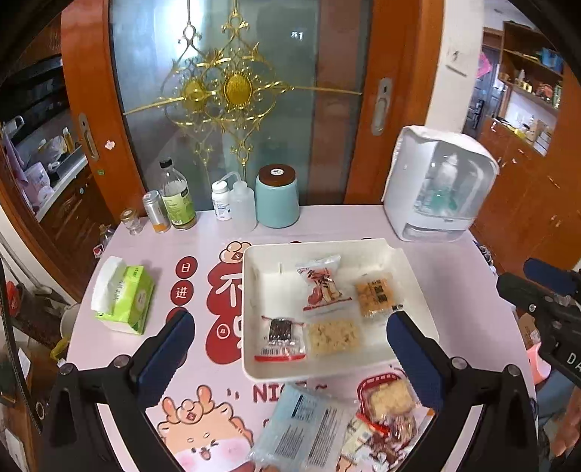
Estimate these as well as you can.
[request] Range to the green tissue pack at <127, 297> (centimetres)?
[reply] 34.6 centimetres
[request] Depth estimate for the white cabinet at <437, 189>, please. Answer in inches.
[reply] 18.4 inches
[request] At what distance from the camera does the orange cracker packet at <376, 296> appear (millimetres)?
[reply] 404 millimetres
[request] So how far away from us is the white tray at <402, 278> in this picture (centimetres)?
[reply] 41.9 centimetres
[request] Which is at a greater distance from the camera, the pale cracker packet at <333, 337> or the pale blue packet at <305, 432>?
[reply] The pale cracker packet
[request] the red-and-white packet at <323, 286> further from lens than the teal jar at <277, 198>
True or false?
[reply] False
